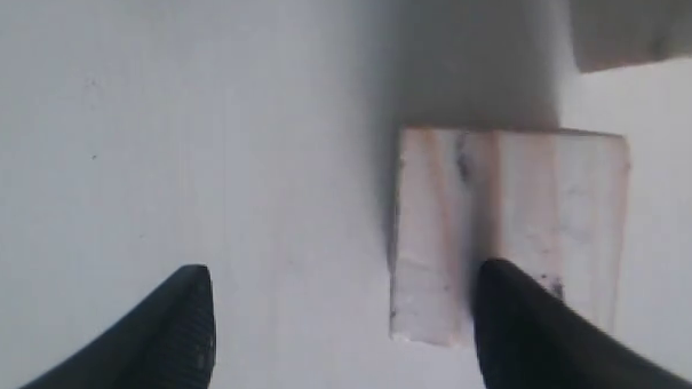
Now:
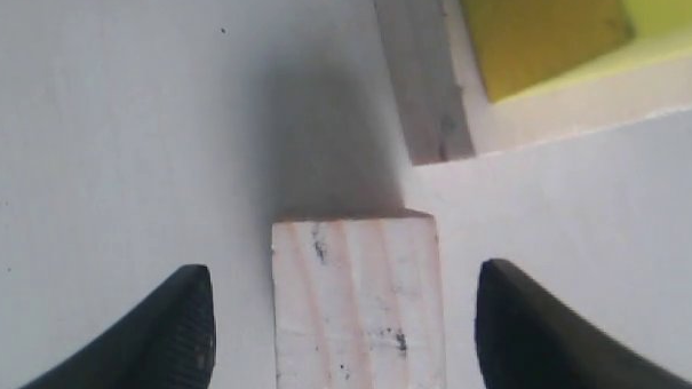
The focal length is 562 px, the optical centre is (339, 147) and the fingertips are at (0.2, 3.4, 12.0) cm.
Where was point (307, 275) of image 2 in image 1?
[443, 198]
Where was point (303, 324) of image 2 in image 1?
[431, 257]
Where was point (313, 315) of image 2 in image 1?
[446, 247]
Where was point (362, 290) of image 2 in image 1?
[515, 224]
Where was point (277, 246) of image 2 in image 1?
[408, 157]
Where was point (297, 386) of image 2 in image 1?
[416, 328]
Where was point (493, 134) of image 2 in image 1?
out of view
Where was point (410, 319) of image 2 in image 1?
[573, 267]
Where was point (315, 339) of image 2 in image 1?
[444, 276]
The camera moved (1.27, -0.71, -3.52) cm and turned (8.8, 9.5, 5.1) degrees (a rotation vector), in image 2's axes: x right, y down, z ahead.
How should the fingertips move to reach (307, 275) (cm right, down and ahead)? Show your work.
In image 1: (443, 198)
Lens distortion: small
With the camera's turn undone = (443, 198) rotated by (-8.8, -9.5, -5.1) degrees = (358, 280)
Disparity in x = 358 - 307 = 51 px
Pixels from centre = 358 - 339 = 19 px
Depth = (focal length * move right - pixels from centre * move ahead) / disparity = (562 * 1.27 - 19 * (-3.52)) / 51 = (713.74 - (-66.88)) / 51 = 780.62 / 51 = 15.3 cm
Right of the camera = (x - centre x) * depth / focal length = (307 - 339) * 15.3 / 562 = -0.9 cm
Down from the camera = (y - centre y) * depth / focal length = (275 - 147) * 15.3 / 562 = 3.5 cm
Offset = (right, down, depth) - fingertips = (-0.9, 3.5, 15.3) - (0.2, 3.4, 12.0) = (-1.1, 0.1, 3.3) cm
Would the fingertips close on that exact spot? no
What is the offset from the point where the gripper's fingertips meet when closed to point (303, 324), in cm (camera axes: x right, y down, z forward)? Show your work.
In image 1: (431, 257)
Lens distortion: small
With the camera's turn undone = (431, 257) rotated by (-8.8, -9.5, -5.1) degrees = (352, 343)
Disparity in x = 352 - 303 = 49 px
Pixels from centre = 352 - 339 = 13 px
Depth = (focal length * move right - pixels from centre * move ahead) / disparity = (562 * 1.27 - 13 * (-3.52)) / 49 = (713.74 - (-45.76)) / 49 = 759.5 / 49 = 15.5 cm
Right of the camera = (x - centre x) * depth / focal length = (303 - 339) * 15.5 / 562 = -1.0 cm
Down from the camera = (y - centre y) * depth / focal length = (324 - 147) * 15.5 / 562 = 4.9 cm
Offset = (right, down, depth) - fingertips = (-1.0, 4.9, 15.5) - (0.2, 3.4, 12.0) = (-1.2, 1.5, 3.5) cm
Would the fingertips close on that exact spot? no
